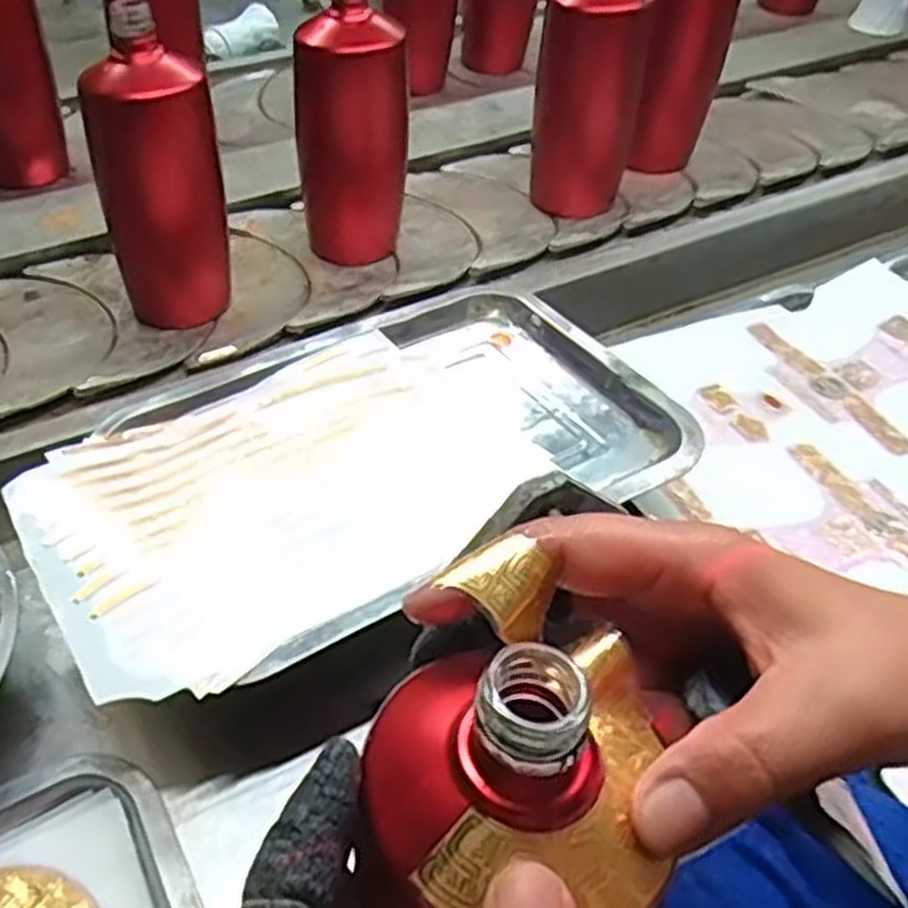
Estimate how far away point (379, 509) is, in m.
0.46
